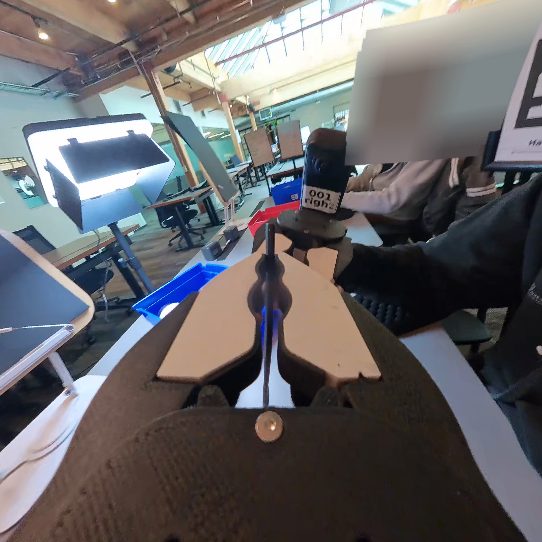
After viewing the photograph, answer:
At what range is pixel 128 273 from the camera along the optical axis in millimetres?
2356

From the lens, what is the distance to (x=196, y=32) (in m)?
3.861

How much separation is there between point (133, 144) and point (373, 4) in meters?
6.767

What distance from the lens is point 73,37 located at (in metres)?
3.727

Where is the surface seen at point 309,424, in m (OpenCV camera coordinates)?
(0.009, 0.034, 0.050)

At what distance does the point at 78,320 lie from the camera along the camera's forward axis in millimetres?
435

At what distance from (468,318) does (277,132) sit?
2397mm

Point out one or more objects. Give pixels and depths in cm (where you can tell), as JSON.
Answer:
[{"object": "blue bin", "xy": [181, 287], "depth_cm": 63.9}, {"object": "lit light panel", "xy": [96, 164], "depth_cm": 40.4}, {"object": "thin black cable", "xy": [269, 237]}]

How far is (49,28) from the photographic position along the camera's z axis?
11.232ft

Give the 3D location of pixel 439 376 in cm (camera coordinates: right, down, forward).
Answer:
(24.5, 15.4, 33.1)

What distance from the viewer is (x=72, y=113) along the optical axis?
4.707m

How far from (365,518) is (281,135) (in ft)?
8.866

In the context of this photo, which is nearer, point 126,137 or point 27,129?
point 27,129

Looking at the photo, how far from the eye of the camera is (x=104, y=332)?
2058 millimetres

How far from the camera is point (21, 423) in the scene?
1.379 metres

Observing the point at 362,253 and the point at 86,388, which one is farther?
the point at 86,388

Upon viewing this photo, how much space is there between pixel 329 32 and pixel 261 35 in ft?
4.869

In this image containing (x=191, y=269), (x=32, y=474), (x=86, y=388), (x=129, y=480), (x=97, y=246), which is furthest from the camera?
(x=97, y=246)
